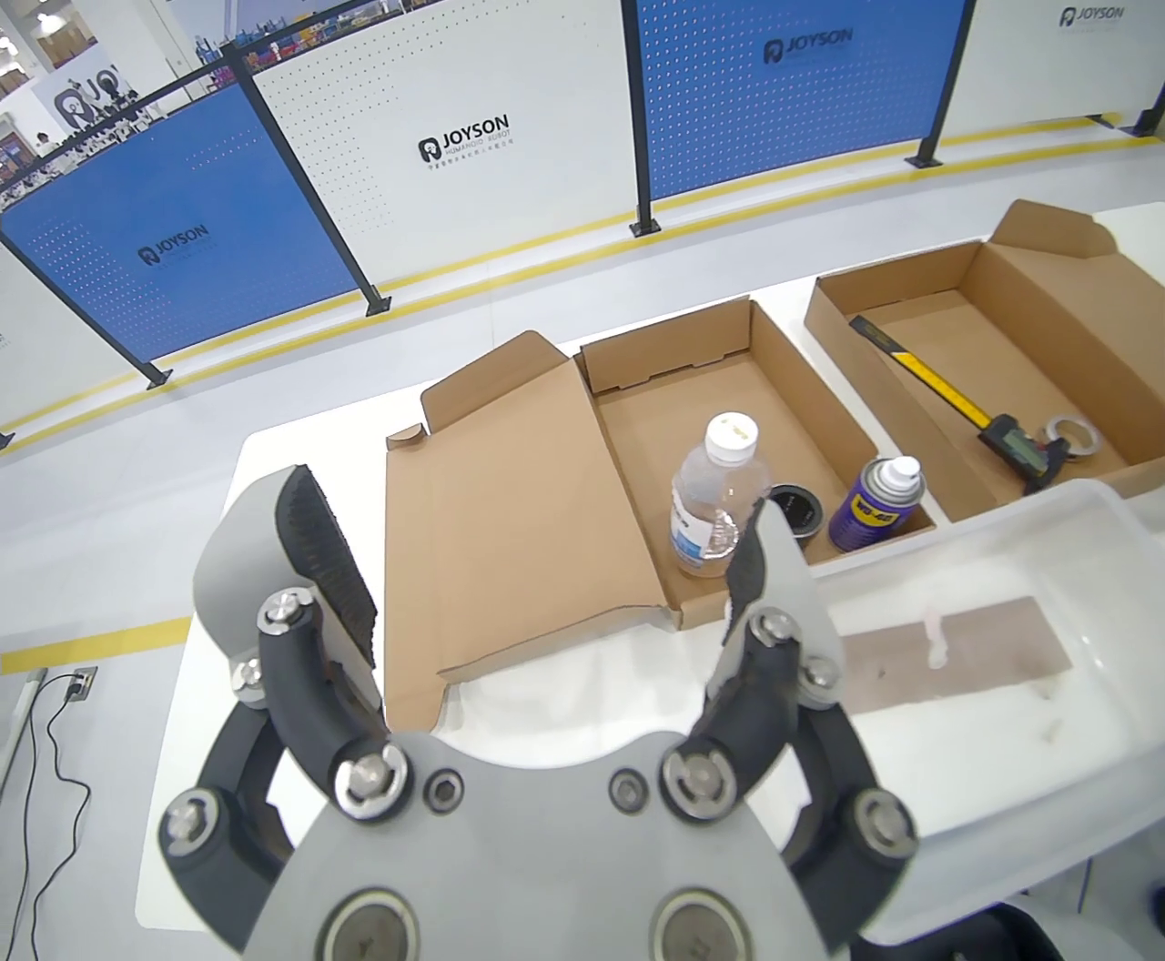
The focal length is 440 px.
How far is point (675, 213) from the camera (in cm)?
226.5
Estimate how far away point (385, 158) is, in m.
1.844
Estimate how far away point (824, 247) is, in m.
1.881
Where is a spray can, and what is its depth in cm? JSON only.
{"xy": [887, 489], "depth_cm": 31.0}
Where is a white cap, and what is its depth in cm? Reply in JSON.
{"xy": [730, 441], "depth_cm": 26.7}
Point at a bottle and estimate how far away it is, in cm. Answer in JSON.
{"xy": [717, 485], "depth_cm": 29.2}
